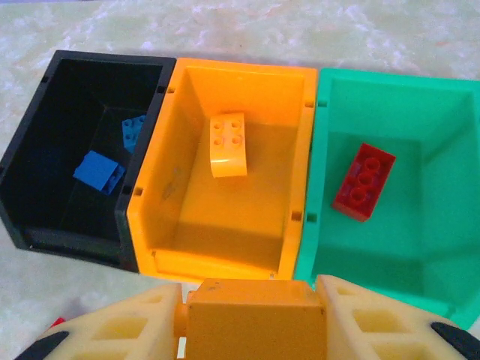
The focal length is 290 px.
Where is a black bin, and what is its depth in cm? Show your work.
Location: (45, 142)
Edges: (61, 255), (98, 54)
Size in pixels = √((98 − 61)² + (255 − 54)²) = 204 px
Real size ≈ 18.2 cm
Depth = focal length × real size ÷ size in pixels = 290 × 18.2 ÷ 204 = 25.9 cm
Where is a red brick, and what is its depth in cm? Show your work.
Location: (364, 181)
Edges: (348, 215), (379, 149)
Size in pixels = √((379 − 348)² + (215 − 149)²) = 73 px
Real size ≈ 6.5 cm
Depth = focal length × real size ÷ size in pixels = 290 × 6.5 ÷ 73 = 25.8 cm
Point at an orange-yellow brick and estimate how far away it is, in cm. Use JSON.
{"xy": [251, 334], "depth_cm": 7.2}
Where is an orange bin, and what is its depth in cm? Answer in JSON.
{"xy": [296, 187], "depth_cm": 20.1}
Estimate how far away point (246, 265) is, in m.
0.220
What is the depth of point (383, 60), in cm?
32.2
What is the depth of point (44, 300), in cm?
27.0
